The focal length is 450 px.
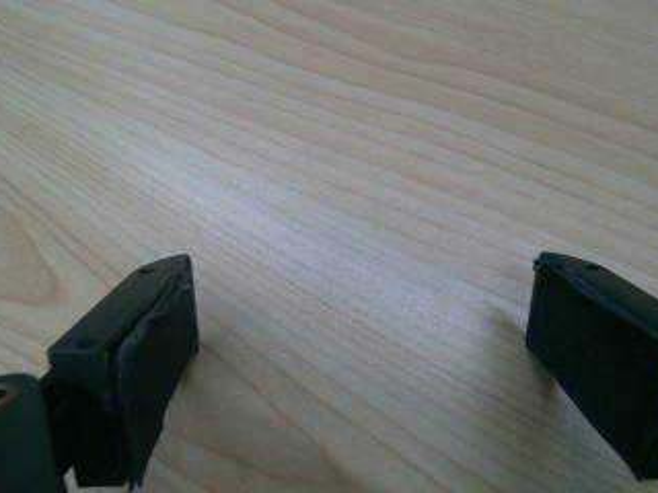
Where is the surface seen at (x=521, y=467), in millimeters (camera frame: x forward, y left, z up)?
(97, -42, -48)

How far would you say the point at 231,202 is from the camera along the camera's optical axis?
126 millimetres

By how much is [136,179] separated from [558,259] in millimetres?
111

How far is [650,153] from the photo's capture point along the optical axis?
13.7cm

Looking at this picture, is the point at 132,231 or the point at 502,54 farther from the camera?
the point at 502,54

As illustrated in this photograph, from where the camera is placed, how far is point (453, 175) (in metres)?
0.132

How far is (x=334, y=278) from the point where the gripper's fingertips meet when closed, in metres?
0.008

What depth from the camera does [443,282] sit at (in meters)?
0.116

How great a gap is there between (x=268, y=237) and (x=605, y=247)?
9.2cm

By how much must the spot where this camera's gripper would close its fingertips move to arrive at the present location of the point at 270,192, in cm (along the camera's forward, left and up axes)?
(1.5, 2.5, 2.2)

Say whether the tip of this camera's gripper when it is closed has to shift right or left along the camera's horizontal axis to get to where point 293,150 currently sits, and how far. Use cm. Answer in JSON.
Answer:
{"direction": "left", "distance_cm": 1.9}

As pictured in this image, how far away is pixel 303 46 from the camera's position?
15.7 centimetres

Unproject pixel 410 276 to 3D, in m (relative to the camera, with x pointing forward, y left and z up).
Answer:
(0.116, -0.021, -0.008)

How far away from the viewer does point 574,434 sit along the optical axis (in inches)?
3.93

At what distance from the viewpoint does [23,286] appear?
0.113 m

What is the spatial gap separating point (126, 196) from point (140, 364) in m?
0.075

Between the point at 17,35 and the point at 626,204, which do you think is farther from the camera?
the point at 17,35

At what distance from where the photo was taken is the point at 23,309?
0.361 ft

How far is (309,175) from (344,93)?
35 millimetres

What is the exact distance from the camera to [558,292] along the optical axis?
82 mm

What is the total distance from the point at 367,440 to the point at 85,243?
3.47 inches

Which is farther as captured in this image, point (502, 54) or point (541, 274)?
point (502, 54)

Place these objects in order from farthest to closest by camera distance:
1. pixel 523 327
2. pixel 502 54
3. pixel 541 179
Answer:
1. pixel 502 54
2. pixel 541 179
3. pixel 523 327

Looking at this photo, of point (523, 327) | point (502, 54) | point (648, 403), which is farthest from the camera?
point (502, 54)

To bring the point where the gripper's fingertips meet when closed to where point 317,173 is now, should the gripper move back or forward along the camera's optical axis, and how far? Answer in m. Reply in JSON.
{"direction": "forward", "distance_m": 0.019}

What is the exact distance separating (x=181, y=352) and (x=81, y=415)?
0.023 metres

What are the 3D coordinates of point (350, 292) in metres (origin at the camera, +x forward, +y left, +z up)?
(0.114, -0.005, -0.012)
